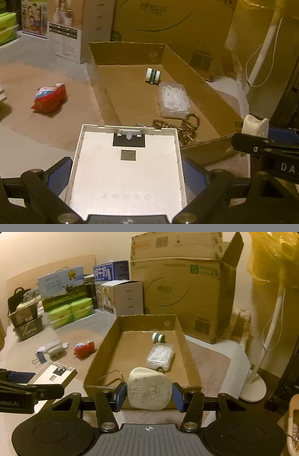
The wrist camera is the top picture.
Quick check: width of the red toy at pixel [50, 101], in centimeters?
4.5

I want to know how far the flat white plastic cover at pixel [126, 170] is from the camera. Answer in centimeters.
15.0

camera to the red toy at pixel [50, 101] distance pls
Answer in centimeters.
33.0

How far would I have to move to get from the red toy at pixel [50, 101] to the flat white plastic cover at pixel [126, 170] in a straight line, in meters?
0.231

